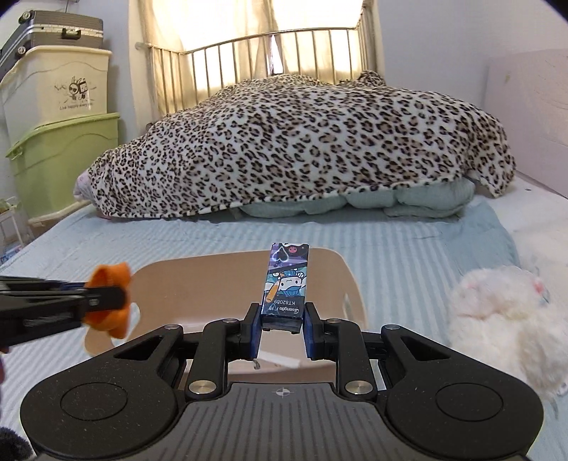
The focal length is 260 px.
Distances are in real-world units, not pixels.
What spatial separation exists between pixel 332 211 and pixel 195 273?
481mm

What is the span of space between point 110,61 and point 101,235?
126.2cm

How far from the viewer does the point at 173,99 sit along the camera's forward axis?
1.591m

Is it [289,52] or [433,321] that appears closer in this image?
[433,321]

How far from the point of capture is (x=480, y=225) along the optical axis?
1.684ft

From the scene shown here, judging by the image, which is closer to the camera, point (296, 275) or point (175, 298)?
point (296, 275)

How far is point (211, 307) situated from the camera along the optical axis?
0.393m

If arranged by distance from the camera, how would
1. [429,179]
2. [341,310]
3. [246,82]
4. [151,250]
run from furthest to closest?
[246,82], [151,250], [429,179], [341,310]

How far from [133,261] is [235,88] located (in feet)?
4.115

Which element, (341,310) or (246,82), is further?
(246,82)

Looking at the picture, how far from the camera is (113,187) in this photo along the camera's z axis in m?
0.783

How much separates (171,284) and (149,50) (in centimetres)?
178.3

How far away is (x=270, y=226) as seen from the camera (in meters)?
0.689

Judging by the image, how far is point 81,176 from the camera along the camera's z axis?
833 mm

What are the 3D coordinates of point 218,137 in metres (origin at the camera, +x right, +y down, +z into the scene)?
(-0.175, -0.299, 0.657)

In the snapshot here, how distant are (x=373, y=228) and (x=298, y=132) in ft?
0.985

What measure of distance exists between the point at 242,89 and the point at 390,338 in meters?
1.564

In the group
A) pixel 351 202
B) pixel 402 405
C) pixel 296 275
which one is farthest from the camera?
pixel 351 202

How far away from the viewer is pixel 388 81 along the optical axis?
100.9cm

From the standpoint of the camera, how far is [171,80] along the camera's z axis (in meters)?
1.526

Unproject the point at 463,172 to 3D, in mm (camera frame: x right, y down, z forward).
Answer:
(476, -202, 565)

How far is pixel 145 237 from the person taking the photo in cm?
70.3

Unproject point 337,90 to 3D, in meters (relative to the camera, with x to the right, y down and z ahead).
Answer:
(0.151, -0.449, 0.649)
